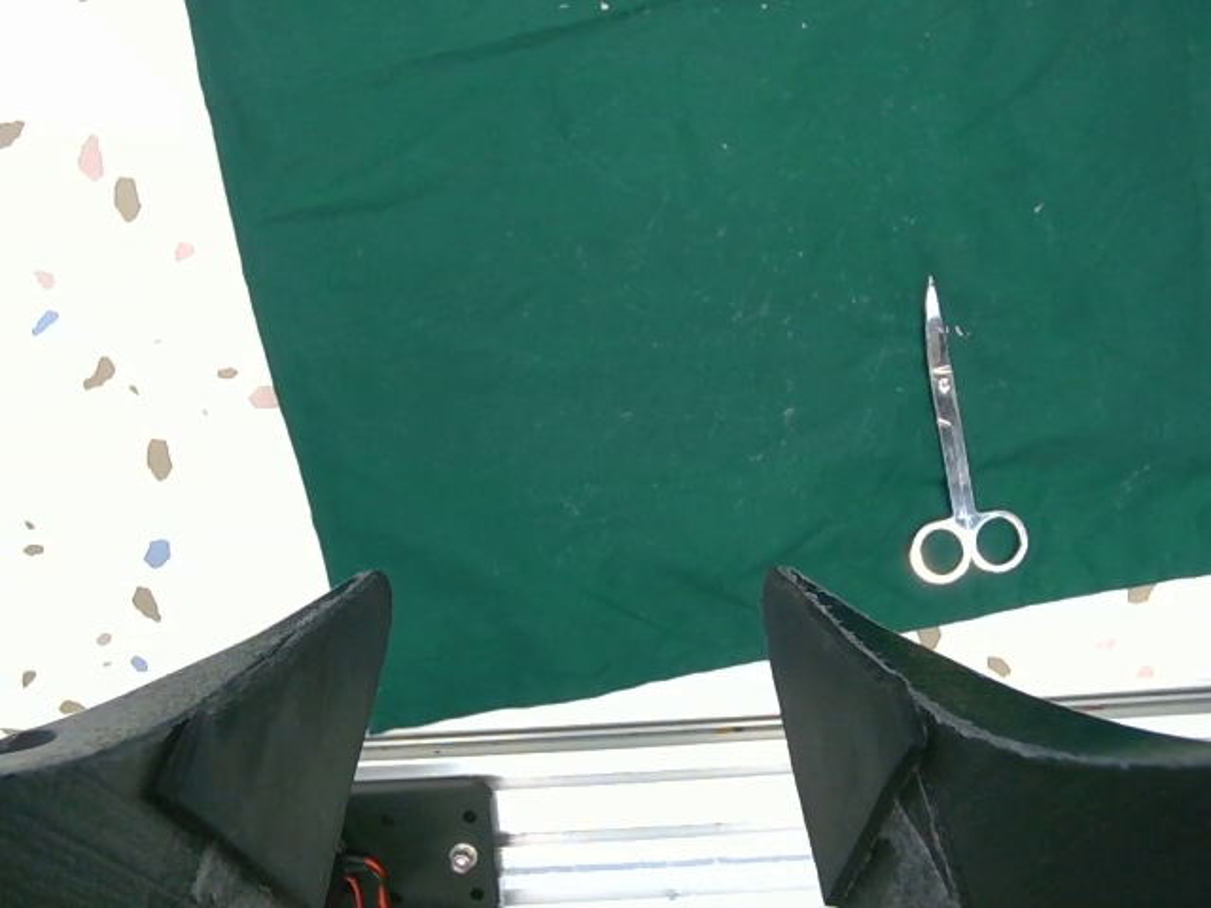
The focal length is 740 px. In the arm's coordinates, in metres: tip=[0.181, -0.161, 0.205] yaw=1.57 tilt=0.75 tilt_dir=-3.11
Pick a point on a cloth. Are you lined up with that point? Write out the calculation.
Cloth: at (591, 260)
Spot straight below the gripper: (609, 474)
Gap right in the picture ≈ -0.008 m
Gap up in the picture ≈ 0.095 m
Picture right, in the arm's axes = (cos(yaw), sin(yaw)) = (cos(1.57), sin(1.57)) = (0.001, 1.000)
Picture up, in the arm's axes = (-sin(yaw), cos(yaw)) = (-1.000, 0.001)
Move = gap right * picture right + gap up * picture up = -0.008 * (0.001, 1.000) + 0.095 * (-1.000, 0.001) = (-0.095, -0.008) m
Goal = tip + move = (0.181, -0.161) + (-0.095, -0.008) = (0.086, -0.169) m
Length of the move = sqrt((-0.095)^2 + (-0.008)^2) = 0.095 m
Lined up (within 0.02 m)? 0.095 >= 0.02, so no
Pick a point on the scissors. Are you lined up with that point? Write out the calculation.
Scissors: at (965, 521)
Spot straight below the gripper: (609, 474)
Gap right in the picture ≈ 0.162 m
Gap up in the picture ≈ -0.021 m
Picture right, in the arm's axes = (cos(yaw), sin(yaw)) = (cos(1.57), sin(1.57)) = (0.001, 1.000)
Picture up, in the arm's axes = (-sin(yaw), cos(yaw)) = (-1.000, 0.001)
Move = gap right * picture right + gap up * picture up = 0.162 * (0.001, 1.000) + (-0.021) * (-1.000, 0.001) = (0.021, 0.162) m
Goal = tip + move = (0.181, -0.161) + (0.021, 0.162) = (0.202, 0.001) m
Length of the move = sqrt(0.021^2 + 0.162^2) = 0.163 m
Lined up (within 0.02 m)? 0.163 >= 0.02, so no
